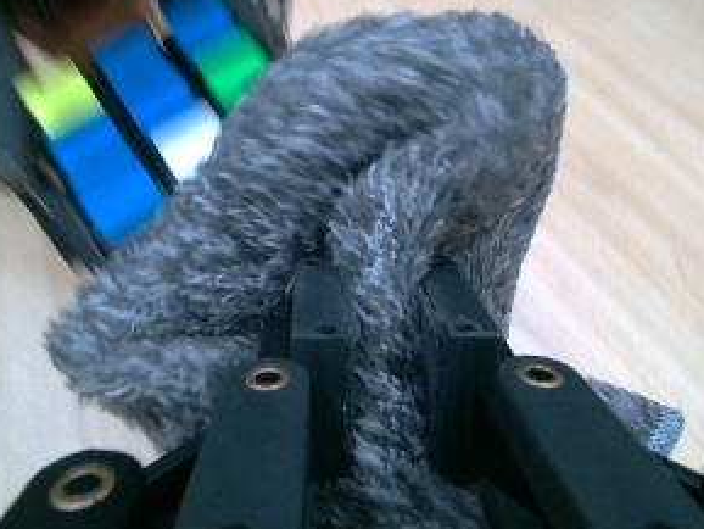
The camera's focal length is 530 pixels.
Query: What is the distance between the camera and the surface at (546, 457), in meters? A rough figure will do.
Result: ~0.06 meters
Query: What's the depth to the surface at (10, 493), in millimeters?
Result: ~172 millimeters
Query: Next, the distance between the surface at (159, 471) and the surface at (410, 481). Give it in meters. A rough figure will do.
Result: ~0.04 meters
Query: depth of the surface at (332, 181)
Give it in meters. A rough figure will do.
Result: ~0.09 meters
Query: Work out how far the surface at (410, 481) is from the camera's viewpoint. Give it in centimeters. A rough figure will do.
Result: ~8 centimeters
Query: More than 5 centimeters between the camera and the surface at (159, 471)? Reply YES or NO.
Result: YES
